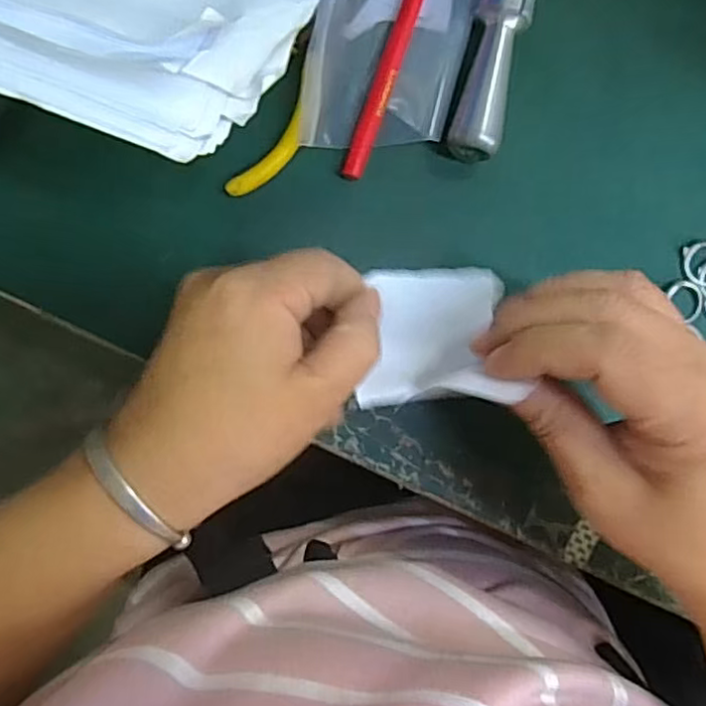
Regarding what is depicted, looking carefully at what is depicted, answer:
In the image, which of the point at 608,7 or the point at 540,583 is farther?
the point at 540,583

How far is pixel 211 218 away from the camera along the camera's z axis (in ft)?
0.877

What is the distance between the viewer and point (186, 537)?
0.217m

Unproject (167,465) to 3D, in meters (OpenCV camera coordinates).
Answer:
(-0.059, 0.035, 0.202)

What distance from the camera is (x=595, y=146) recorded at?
30.5 cm

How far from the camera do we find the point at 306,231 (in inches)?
11.10

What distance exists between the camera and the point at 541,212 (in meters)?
0.300

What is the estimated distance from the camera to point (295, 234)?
0.281 m

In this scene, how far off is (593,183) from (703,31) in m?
0.087

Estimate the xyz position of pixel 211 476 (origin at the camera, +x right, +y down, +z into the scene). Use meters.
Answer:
(-0.046, 0.039, 0.206)

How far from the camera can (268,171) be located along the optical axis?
0.268 m

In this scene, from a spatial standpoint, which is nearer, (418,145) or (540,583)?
(418,145)

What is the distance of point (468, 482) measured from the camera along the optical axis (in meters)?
0.299

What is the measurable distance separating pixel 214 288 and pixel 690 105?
249 mm

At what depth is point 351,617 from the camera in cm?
23.9

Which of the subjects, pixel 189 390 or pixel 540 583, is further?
pixel 540 583

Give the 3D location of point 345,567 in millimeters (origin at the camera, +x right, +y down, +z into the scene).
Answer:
(-4, 87, 268)

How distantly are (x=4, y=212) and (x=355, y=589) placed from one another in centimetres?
20.5

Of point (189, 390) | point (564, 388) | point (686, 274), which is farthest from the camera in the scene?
point (686, 274)

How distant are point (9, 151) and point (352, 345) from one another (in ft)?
0.513

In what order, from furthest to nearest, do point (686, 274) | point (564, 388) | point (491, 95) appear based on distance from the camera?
point (686, 274) → point (491, 95) → point (564, 388)

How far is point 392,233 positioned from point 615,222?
0.356 ft

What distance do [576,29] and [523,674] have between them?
0.266 metres
